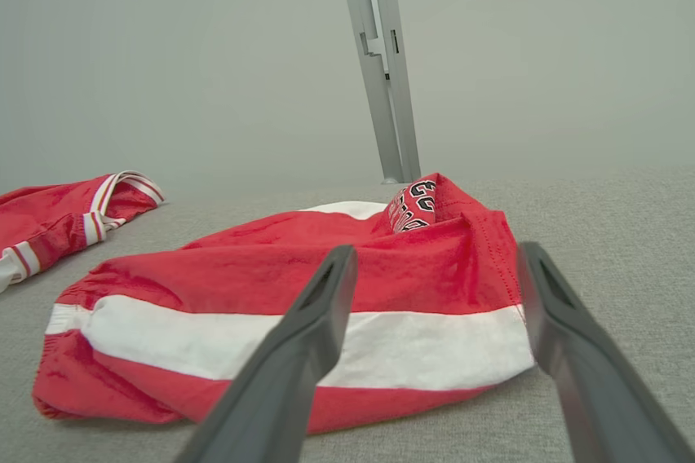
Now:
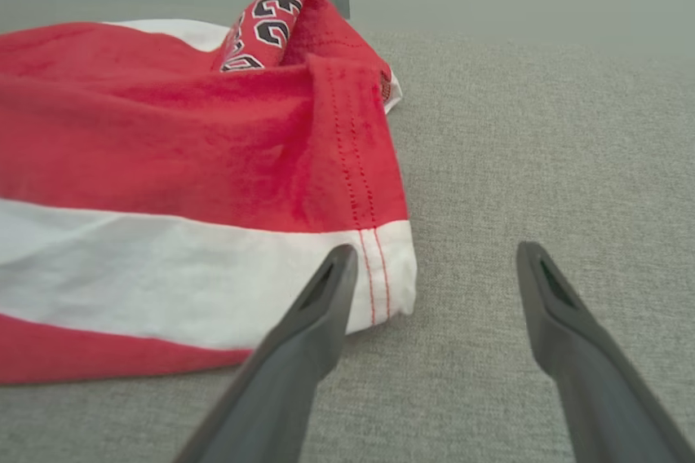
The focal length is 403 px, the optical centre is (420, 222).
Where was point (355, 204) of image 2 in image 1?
[509, 290]
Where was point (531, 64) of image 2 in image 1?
[583, 192]
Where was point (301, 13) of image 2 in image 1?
[435, 189]
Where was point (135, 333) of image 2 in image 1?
[391, 387]
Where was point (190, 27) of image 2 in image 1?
[350, 205]
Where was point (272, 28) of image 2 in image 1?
[426, 201]
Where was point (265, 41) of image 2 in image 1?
[424, 210]
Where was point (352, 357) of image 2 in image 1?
[520, 398]
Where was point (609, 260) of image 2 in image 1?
[683, 318]
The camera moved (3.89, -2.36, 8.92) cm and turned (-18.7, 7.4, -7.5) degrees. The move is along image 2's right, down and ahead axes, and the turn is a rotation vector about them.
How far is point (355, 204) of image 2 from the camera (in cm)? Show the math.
Match in image 1: (509, 290)
Lens distortion: small
Corrected for the turn = (509, 290) rotated by (18.7, -7.4, 7.5) degrees = (454, 165)
Disparity in x = 454 - 355 = 99 px
Pixels from centre = 454 - 420 = 34 px
Depth = (focal length * move right - pixels from centre * move ahead) / disparity = (403 * 3.89 - 34 * 8.92) / 99 = (1567.67 - 303.28) / 99 = 1264.39 / 99 = 12.8 cm
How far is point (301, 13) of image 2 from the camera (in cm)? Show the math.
Match in image 1: (435, 189)
Lens distortion: small
Corrected for the turn = (435, 189) rotated by (18.7, -7.4, 7.5) degrees = (395, 47)
Disparity in x = 395 - 301 = 94 px
Pixels from centre = 395 - 420 = -25 px
Depth = (focal length * move right - pixels from centre * move ahead) / disparity = (403 * 3.89 - (-25) * 8.92) / 94 = (1567.67 - (-223)) / 94 = 1790.67 / 94 = 19.0 cm
